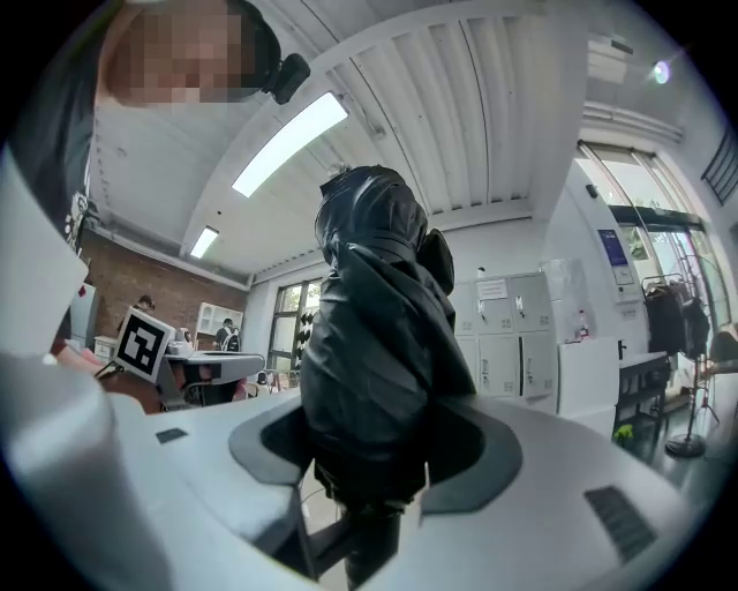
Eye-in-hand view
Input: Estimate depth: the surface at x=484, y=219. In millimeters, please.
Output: 1700 mm
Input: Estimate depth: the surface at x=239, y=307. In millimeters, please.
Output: 3707 mm
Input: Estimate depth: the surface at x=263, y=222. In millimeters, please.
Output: 2187 mm
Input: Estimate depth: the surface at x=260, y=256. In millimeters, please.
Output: 3117 mm
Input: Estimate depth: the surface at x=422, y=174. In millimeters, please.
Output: 1511 mm
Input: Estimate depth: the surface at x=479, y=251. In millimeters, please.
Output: 1742 mm
